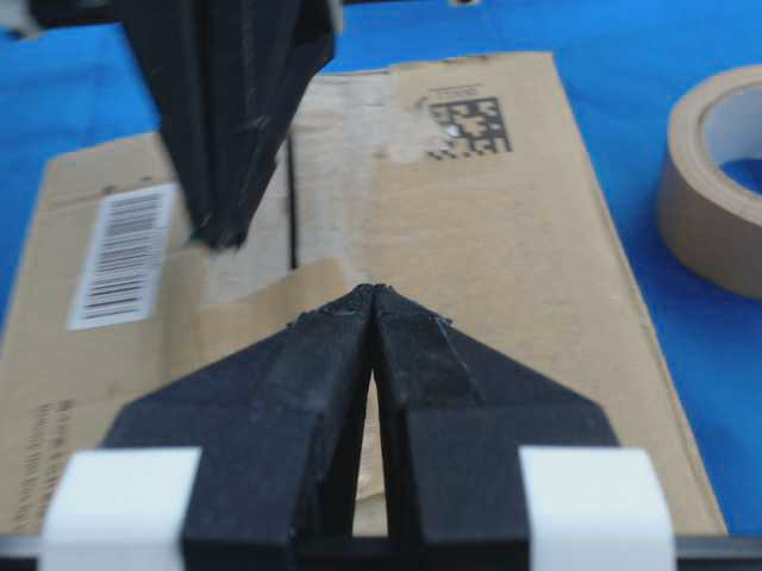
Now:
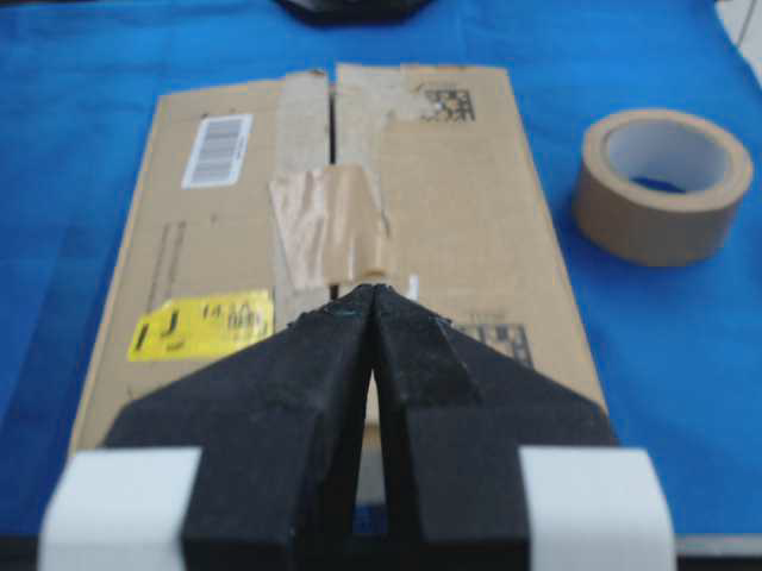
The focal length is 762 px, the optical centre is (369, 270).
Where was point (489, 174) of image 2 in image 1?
[547, 253]
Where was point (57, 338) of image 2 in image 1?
out of view
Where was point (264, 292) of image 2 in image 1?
hidden
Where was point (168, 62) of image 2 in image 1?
[104, 64]
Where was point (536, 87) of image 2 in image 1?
[587, 35]
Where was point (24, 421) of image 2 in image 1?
out of view
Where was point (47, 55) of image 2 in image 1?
out of view
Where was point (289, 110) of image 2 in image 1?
hidden
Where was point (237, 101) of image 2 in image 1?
[151, 160]
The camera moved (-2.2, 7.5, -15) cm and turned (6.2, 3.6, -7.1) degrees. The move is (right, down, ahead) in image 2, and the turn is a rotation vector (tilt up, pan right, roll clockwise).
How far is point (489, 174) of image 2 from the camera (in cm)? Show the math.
In image 1: (547, 253)
Lens distortion: small
Corrected for the turn = (547, 253) rotated by (-6.2, -3.6, 7.1) degrees = (494, 354)
Parallax in y = 354 − 174 = 180 px
Pixels from centre = 354 − 270 = 84 px
Depth = (focal length × move down − pixels from centre × move ahead) ÷ parallax = (762 × 7.5 − 84 × (-15)) ÷ 180 = (5715 − (-1260)) ÷ 180 = 6975 ÷ 180 = 38.8 cm
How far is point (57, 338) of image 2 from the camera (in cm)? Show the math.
In image 1: out of view, so can't triangulate
Depth by eye ≈ 46.0 cm
